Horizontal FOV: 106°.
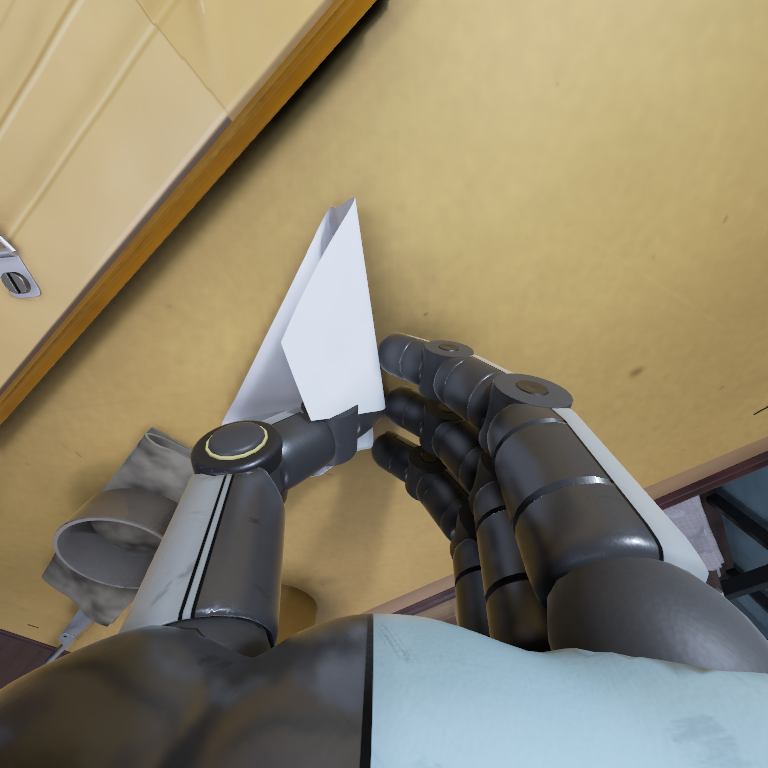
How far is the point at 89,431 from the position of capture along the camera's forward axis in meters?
0.184

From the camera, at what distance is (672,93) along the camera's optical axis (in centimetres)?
12.1

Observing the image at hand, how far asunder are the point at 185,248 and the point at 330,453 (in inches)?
4.82

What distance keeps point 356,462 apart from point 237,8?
209 mm

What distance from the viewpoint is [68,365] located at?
0.164 metres

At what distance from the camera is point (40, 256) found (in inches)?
4.48

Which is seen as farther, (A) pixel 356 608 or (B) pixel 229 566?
(A) pixel 356 608

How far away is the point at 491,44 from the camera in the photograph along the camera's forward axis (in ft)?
0.369

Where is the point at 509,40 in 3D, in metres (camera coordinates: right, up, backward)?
(0.049, 0.134, -0.112)

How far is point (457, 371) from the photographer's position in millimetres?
107

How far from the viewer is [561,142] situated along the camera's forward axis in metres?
0.127

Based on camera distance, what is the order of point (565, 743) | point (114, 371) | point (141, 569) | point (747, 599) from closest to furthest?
point (565, 743)
point (114, 371)
point (141, 569)
point (747, 599)

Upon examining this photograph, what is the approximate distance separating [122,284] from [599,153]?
0.230m

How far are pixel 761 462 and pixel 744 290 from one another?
166 millimetres

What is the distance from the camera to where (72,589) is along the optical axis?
0.774ft

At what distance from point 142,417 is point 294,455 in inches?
5.58

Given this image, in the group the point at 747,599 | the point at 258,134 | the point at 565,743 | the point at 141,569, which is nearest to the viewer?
the point at 565,743

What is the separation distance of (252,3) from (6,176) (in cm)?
10.8

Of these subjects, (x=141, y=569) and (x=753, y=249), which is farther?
(x=141, y=569)

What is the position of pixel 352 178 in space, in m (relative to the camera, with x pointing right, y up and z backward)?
(-0.014, 0.093, -0.130)

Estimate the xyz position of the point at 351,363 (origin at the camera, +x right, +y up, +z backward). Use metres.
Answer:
(-0.015, 0.009, -0.128)

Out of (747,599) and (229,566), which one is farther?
(747,599)

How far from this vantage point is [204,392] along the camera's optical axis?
6.90 inches
